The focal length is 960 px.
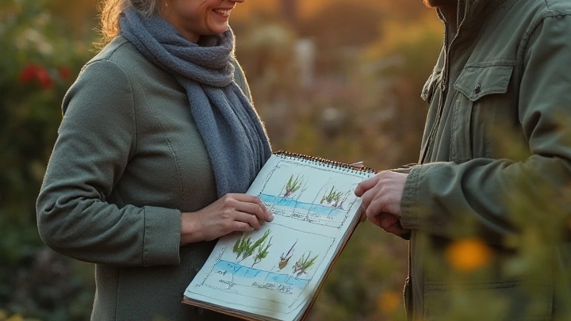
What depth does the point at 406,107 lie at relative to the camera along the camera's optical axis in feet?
29.8

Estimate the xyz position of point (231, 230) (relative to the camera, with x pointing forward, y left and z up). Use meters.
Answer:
(2.70, 0.15, -0.19)

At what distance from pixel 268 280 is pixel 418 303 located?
0.42m

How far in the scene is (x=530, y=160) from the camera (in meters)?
2.22

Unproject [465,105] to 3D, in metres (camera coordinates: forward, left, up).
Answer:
(2.52, -0.48, 0.15)

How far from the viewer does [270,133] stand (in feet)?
30.0

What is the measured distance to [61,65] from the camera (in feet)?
22.7

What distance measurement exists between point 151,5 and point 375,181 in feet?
2.89

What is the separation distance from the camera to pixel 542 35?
2.32 m

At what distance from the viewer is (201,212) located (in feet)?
9.04

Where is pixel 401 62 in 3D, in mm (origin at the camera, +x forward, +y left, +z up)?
(9338, -1139, 964)

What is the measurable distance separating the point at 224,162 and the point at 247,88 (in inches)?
20.9

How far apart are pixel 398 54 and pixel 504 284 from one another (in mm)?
7442

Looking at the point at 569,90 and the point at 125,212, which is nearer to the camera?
the point at 569,90

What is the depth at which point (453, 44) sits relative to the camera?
8.73 ft

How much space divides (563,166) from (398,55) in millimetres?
7481

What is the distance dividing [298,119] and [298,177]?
6.30 m

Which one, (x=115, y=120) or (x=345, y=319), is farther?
(x=345, y=319)

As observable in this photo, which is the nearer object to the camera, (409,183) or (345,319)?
(409,183)

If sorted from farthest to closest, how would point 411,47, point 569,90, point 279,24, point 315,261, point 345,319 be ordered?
point 279,24
point 411,47
point 345,319
point 315,261
point 569,90

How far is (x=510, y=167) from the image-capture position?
7.39 ft

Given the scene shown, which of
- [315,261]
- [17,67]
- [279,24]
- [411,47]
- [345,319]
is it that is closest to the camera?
[315,261]

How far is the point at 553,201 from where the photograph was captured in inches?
71.5
